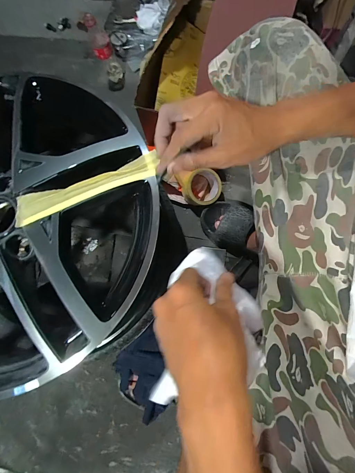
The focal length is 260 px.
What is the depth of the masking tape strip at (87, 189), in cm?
37.8
